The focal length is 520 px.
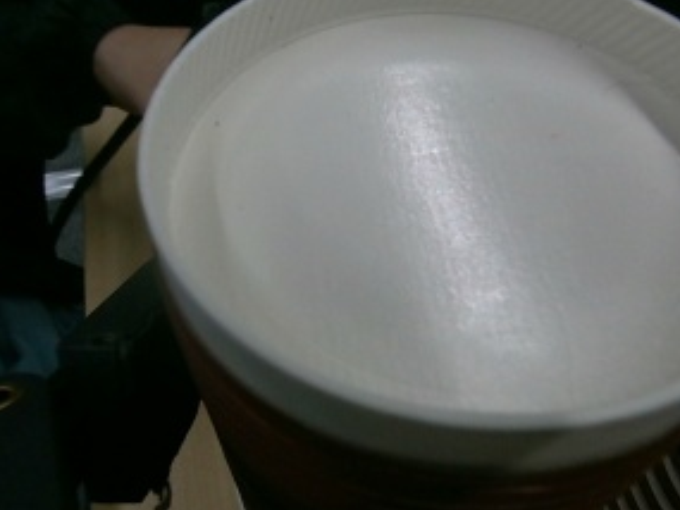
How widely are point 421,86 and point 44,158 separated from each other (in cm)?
36.7

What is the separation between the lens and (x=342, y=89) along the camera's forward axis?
9.0cm

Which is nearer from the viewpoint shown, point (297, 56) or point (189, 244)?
point (189, 244)

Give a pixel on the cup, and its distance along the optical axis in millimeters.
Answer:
[461,225], 75 millimeters

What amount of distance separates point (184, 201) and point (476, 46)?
60 mm

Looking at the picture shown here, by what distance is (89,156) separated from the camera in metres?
0.53

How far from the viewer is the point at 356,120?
0.09m

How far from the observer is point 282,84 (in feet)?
0.29

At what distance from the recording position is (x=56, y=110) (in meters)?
0.36

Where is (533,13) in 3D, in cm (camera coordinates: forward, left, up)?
(9.6, -3.7, 4.6)

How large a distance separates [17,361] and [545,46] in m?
0.37

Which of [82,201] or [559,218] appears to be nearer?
[559,218]

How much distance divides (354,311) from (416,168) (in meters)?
0.03

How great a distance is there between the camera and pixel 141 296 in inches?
3.06

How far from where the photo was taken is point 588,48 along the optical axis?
0.09 metres

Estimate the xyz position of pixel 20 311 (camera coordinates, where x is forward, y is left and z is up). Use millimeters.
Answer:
(402, 239, -42)

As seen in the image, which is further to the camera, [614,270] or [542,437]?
[614,270]

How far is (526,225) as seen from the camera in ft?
0.24
